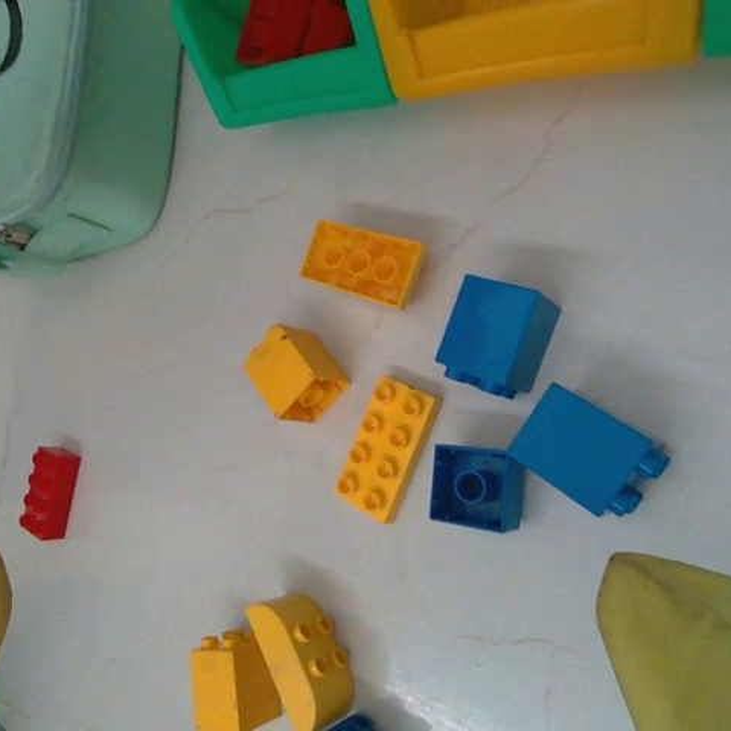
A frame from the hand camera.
If the gripper's lateral error is its position minus the blue lego @ (570, 442)'s, with rightward positive in the camera view, is that error positive or negative?

negative

After img = np.flipud(img), which side of the blue lego @ (570, 442) is the yellow slope lego @ (306, 661) on, right or left?

left

From the camera's view, which way, right or left, would the blue square brick @ (478, 486) need to slide to meet the gripper?

left

Turning the picture a quarter turn counterclockwise, is the yellow slope lego @ (306, 661) then below or above the blue square brick @ (478, 486)?

below

